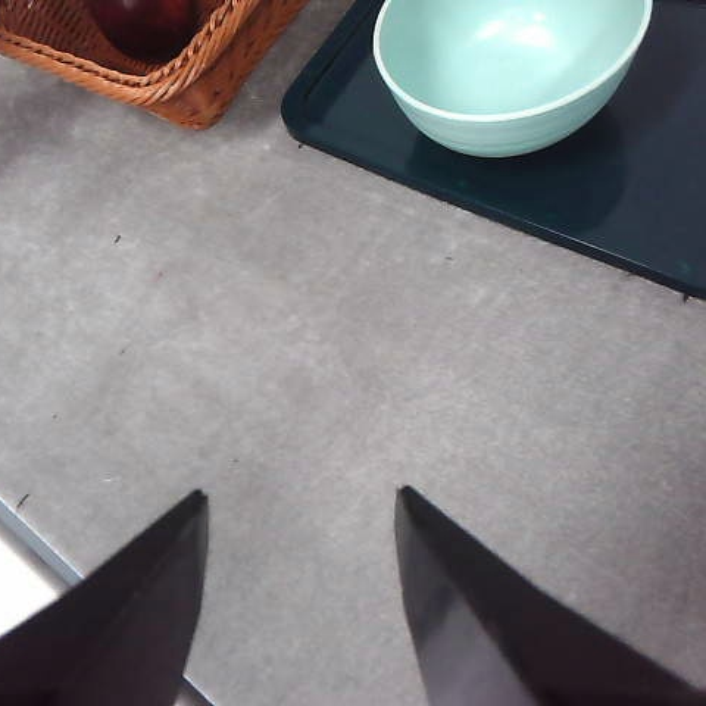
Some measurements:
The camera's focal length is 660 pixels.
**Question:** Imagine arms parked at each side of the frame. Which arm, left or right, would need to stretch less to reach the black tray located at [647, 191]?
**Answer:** Right.

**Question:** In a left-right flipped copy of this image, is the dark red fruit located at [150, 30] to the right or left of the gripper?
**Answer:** Right.

